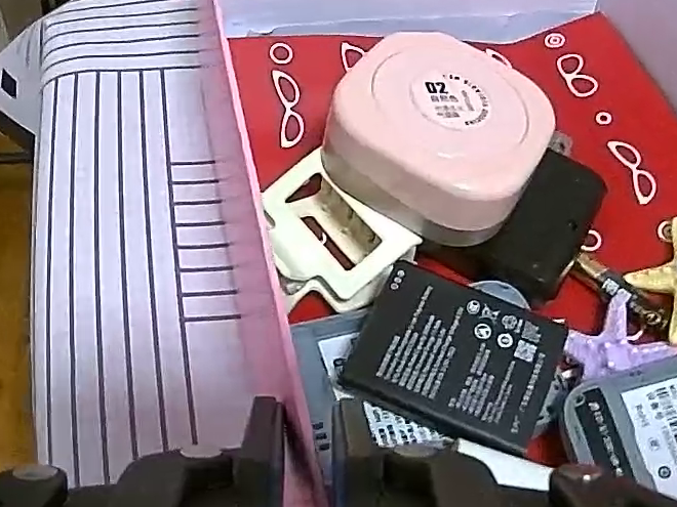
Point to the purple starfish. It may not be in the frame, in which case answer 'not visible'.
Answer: (620, 351)
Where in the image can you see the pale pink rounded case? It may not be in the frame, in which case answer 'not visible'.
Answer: (440, 136)
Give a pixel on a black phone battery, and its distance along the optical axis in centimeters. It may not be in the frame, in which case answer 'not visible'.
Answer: (450, 356), 24 centimetres
